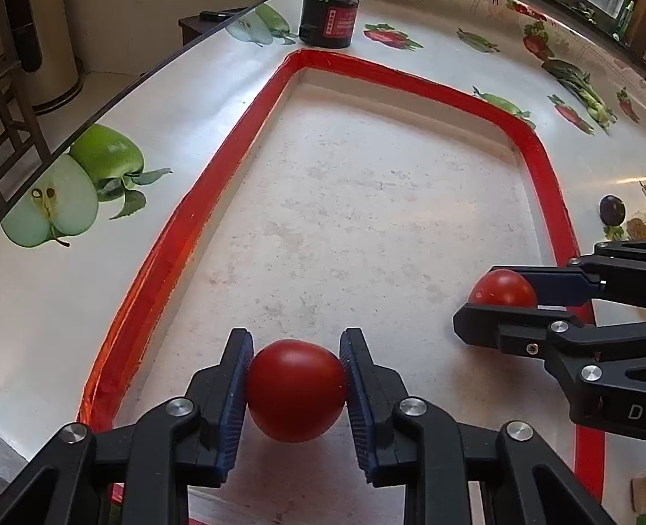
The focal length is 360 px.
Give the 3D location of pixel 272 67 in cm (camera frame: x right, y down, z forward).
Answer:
(-4.2, -17.0, 28.0)

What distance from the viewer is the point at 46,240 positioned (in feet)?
0.457

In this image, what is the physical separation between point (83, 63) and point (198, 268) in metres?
2.187

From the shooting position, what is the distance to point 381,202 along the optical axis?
7.99 inches

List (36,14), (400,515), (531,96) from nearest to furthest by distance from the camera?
(400,515), (531,96), (36,14)

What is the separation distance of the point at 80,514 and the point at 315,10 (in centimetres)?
39.4

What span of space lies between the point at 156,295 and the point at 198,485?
0.267 feet

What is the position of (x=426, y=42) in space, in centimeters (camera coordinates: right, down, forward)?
(14.2, -28.5, 39.5)

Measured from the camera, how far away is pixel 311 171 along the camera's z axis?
0.681 ft

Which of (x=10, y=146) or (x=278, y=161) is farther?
(x=10, y=146)

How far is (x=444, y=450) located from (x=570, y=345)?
6.4cm

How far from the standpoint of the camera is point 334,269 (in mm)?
171

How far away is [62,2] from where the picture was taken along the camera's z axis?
1049 mm

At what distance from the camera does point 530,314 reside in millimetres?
122

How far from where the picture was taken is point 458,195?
0.720 ft

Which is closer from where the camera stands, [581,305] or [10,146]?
[581,305]

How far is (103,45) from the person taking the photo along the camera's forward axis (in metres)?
1.395

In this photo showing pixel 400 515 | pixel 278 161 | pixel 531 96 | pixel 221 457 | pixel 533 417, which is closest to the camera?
pixel 221 457

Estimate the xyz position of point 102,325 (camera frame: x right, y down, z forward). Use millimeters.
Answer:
(-95, 29, 134)

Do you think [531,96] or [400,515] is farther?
[531,96]

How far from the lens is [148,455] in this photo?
60mm

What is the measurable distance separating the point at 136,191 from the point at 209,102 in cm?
9.5

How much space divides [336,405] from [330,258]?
0.278 feet
